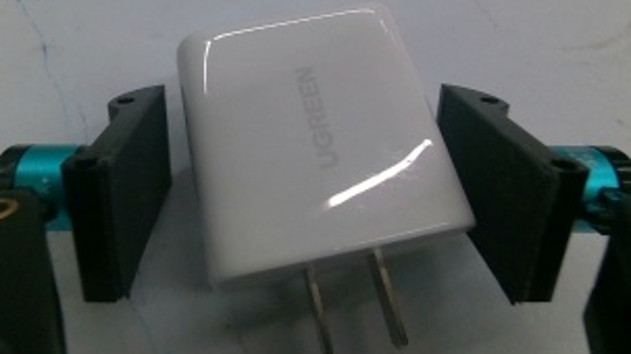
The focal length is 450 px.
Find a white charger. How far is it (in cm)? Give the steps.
Position in the image: (327, 184)
Endpoints: (202, 206), (451, 166)
Apparent size = √((451 - 202)² + (206 - 166)²) = 252 px
Physical size ≈ 4.3 cm
Distance from the camera = focal length · physical size / apparent size = 450 · 4.3 / 252 = 7.7 cm
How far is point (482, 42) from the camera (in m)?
0.122
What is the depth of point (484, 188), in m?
0.079
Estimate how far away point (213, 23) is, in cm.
12.5
